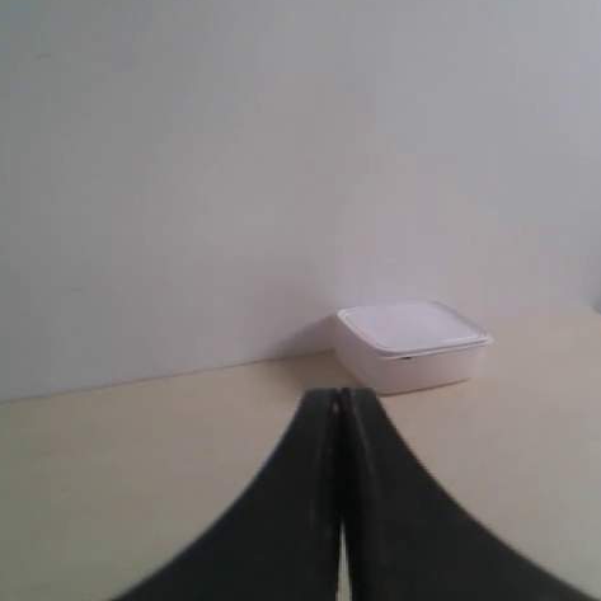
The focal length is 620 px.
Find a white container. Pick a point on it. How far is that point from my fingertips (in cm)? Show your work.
Where the fingertips would meet: pixel (341, 434), depth ≈ 12.0 cm
White container: pixel (413, 346), depth ≈ 76.1 cm
Ahead = object depth − fingertip depth = 76.1 − 12.0 = 64.1 cm
Right of the fingertips ≈ 9.6 cm
Down from the fingertips ≈ 6.4 cm
Total distance = √(ahead² + right² + down²) = √(64.1² + 9.6² + 6.4²) = 65.1 cm
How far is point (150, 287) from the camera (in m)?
0.685
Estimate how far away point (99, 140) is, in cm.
60.4
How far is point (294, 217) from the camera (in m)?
0.738
